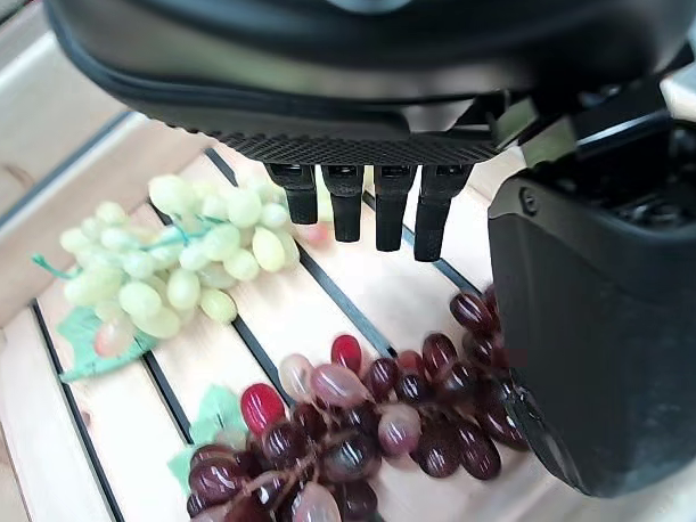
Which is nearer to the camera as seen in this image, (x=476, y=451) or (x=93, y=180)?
(x=476, y=451)

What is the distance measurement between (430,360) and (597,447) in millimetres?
118

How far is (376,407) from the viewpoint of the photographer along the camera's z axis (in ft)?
0.537

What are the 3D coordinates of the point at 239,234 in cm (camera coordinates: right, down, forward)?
(-7.1, -1.8, 23.3)

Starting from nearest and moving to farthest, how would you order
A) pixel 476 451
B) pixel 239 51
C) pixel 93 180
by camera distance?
pixel 239 51 → pixel 476 451 → pixel 93 180

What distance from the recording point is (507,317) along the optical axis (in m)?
0.077

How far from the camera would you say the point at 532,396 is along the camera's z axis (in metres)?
0.078

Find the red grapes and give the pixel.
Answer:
(368, 423)

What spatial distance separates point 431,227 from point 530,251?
73 mm

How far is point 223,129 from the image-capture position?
67 mm

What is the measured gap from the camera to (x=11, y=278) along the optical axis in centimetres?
29.9

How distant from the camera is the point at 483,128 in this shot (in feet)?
0.217

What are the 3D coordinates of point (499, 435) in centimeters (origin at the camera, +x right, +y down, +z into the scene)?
(7.0, 8.1, 15.6)

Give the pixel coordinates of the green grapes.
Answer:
(173,269)

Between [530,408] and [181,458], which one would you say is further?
[181,458]

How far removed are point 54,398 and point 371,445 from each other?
0.899 feet

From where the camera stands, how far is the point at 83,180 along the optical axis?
0.285 metres

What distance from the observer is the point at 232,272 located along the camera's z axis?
231 millimetres

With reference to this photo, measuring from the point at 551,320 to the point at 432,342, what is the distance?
0.128 metres
